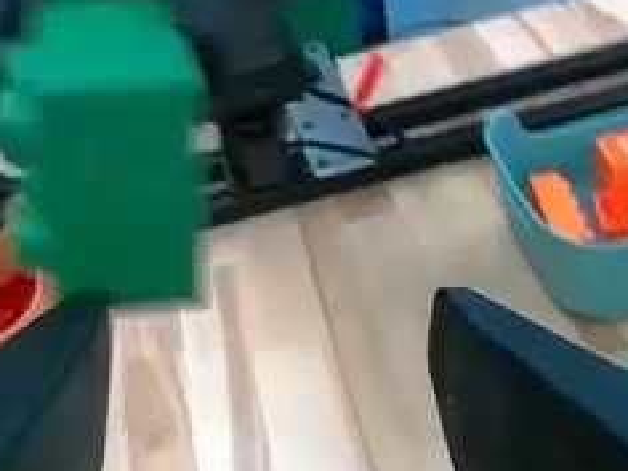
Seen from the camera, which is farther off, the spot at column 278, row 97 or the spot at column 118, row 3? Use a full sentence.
Measured from the camera, the farther of the spot at column 278, row 97 and the spot at column 118, row 3 is the spot at column 278, row 97.
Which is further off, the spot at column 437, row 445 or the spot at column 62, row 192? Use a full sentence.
Seen from the camera, of the spot at column 437, row 445 and the spot at column 62, row 192 the further one is the spot at column 437, row 445.
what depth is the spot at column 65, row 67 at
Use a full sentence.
The range from the camera to the spot at column 65, row 67 is 9.6 cm.
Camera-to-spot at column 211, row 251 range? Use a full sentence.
The spot at column 211, row 251 is at a depth of 65.5 cm.
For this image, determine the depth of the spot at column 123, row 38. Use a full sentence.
The spot at column 123, row 38 is at a depth of 10.3 cm.
